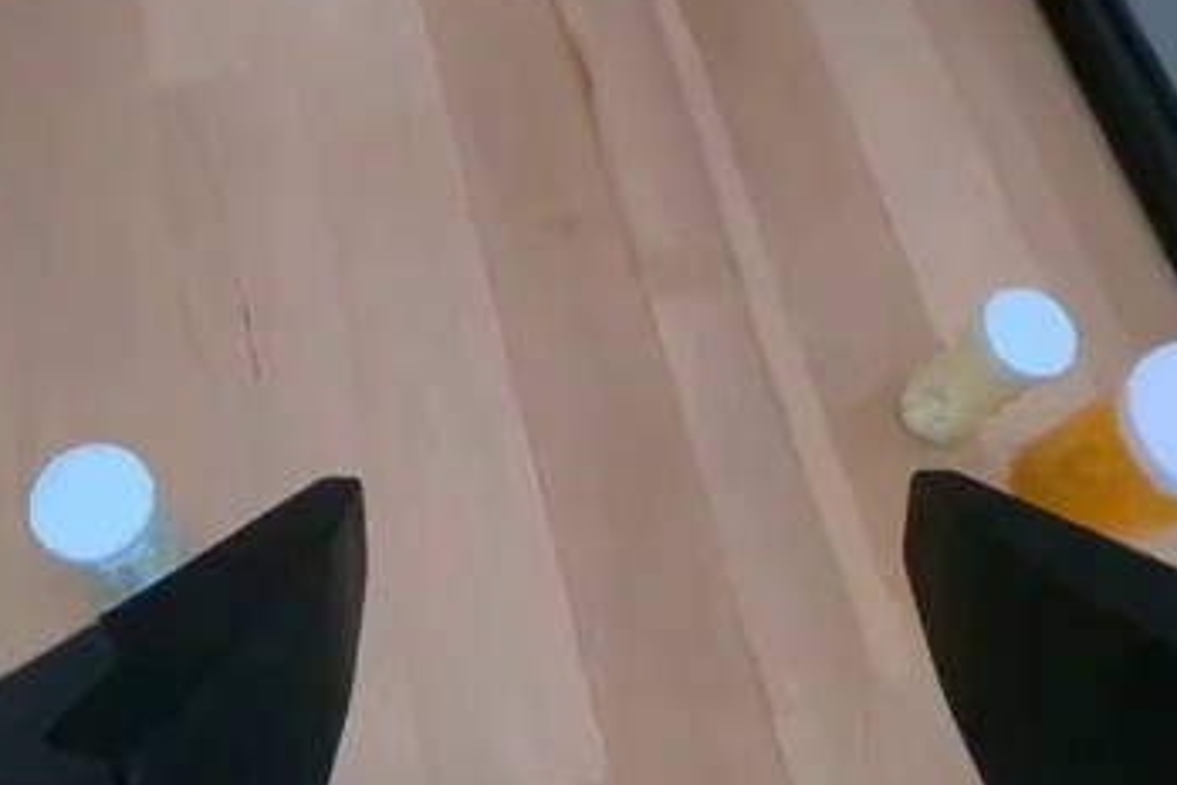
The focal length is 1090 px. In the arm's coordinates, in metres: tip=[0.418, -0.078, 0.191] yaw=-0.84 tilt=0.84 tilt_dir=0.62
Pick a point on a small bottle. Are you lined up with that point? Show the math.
Small bottle: pixel (1016, 346)
Spot straight below the gripper: (503, 757)
Offset right in the image: about 0.132 m
Offset up in the image: about 0.099 m
Image right, in the arm's axes = (cos(yaw), sin(yaw)) = (cos(-0.84), sin(-0.84)) = (0.667, -0.745)
Image up, in the arm's axes = (-sin(yaw), cos(yaw)) = (0.745, 0.667)
Move = offset right * image right + offset up * image up = 0.132 * (0.667, -0.745) + 0.099 * (0.745, 0.667) = (0.162, -0.032) m
Target = tip + move = (0.418, -0.078) + (0.162, -0.032) = (0.580, -0.110) m
Distance to move = sqrt(0.162^2 + (-0.032)^2) = 0.165 m
Lined up (within 0.02 m)? 0.165 >= 0.02, so no
